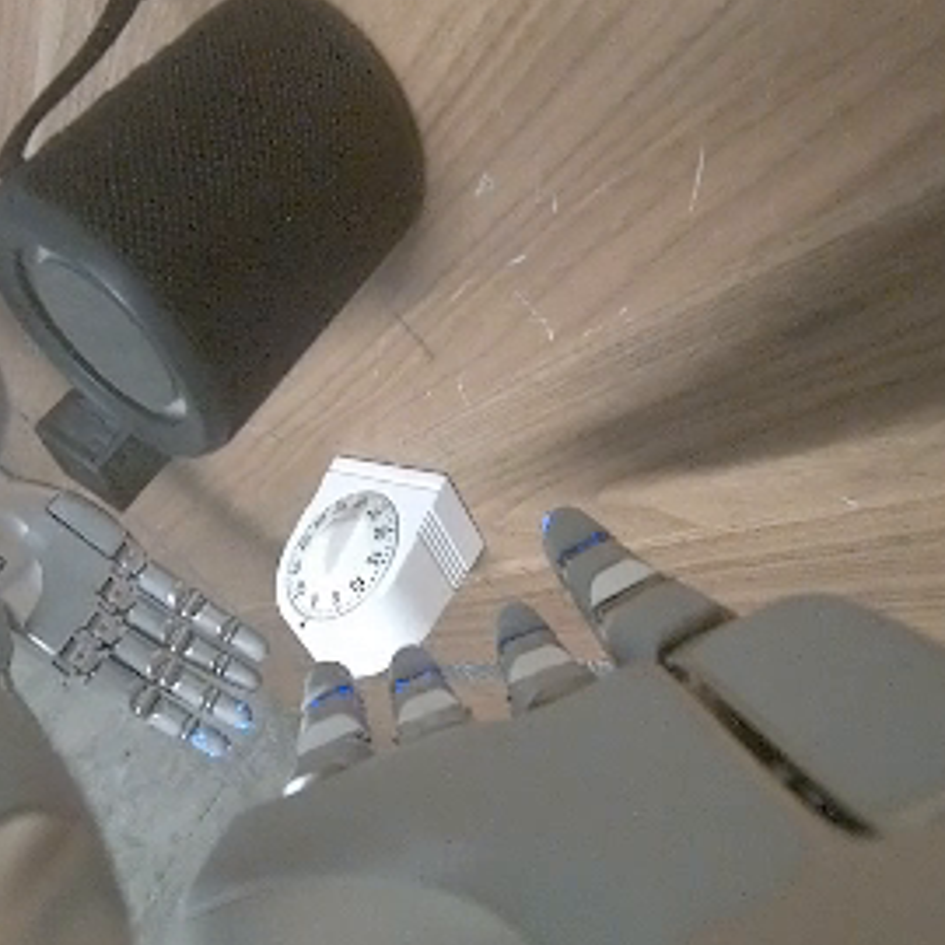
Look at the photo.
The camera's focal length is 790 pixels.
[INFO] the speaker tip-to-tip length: 4.8 inches
